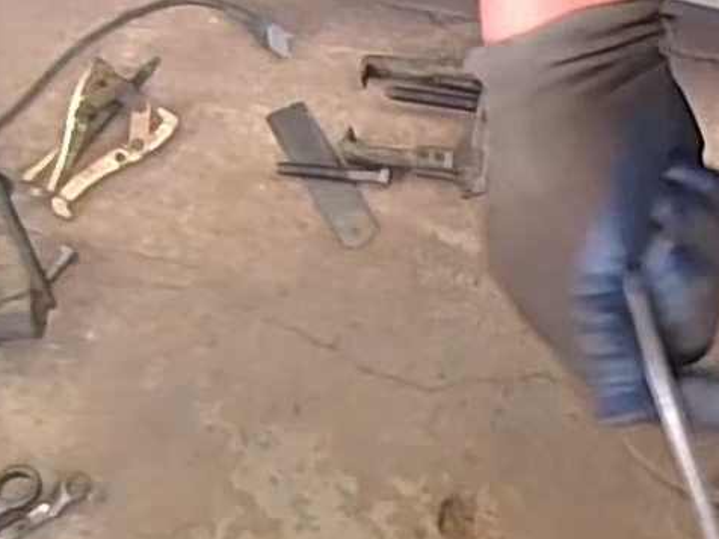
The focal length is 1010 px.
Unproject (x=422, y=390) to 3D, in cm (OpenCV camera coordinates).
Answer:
(4.7, 9.0, 76.0)

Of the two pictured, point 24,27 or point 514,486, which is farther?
point 24,27

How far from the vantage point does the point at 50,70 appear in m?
0.913

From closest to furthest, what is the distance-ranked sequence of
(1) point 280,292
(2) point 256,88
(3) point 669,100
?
1. (3) point 669,100
2. (1) point 280,292
3. (2) point 256,88

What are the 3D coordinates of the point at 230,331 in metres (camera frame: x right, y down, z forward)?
(-0.100, 0.048, 0.797)

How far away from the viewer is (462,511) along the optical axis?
719mm

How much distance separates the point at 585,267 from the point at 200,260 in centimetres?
52.9

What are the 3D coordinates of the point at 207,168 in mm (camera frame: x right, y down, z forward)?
(-128, -86, 862)

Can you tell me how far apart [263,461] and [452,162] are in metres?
0.274

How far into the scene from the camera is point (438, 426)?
2.446ft

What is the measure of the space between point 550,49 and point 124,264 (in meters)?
0.562

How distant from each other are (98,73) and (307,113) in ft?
0.574

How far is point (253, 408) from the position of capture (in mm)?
768

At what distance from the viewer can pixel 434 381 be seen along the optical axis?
76.2cm

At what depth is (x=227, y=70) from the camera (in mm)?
895

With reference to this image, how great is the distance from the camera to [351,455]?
74.2 centimetres

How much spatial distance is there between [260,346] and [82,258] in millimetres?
170

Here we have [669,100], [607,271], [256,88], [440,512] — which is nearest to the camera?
[607,271]

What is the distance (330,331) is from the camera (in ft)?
2.581

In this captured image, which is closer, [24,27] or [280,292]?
[280,292]

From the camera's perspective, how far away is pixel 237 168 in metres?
0.859

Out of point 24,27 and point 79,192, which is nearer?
point 79,192

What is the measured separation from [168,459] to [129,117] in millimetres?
298
